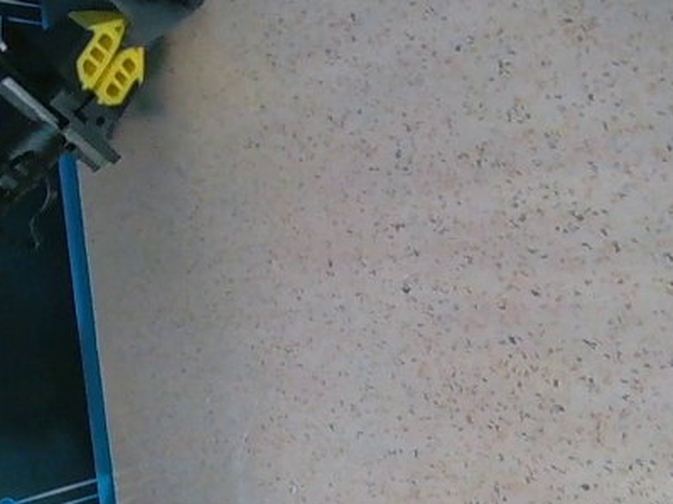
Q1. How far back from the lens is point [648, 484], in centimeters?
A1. 26.1 cm

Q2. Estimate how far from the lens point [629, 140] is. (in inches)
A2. 10.3 in

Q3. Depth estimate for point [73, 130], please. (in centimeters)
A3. 46.6 cm

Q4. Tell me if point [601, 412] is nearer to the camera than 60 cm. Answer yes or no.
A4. Yes

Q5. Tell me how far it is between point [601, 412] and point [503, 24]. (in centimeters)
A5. 18.0 cm

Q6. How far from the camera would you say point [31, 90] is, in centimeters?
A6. 44.6 cm

